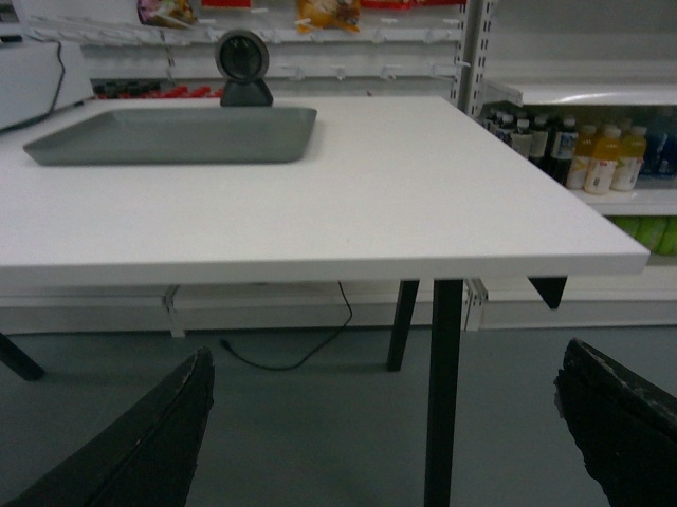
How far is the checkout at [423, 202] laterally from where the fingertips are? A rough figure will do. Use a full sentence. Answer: The lateral shift required before the jaws line up with the checkout at [423, 202] is 0.07 meters to the right.
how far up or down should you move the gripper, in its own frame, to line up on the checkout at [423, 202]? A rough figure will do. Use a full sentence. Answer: For the arm to point straight at the checkout at [423, 202], its up/down shift in the end effector's frame is 0.10 meters down.
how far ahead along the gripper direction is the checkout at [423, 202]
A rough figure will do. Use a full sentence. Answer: The axial distance from the jaws to the checkout at [423, 202] is 0.35 meters.
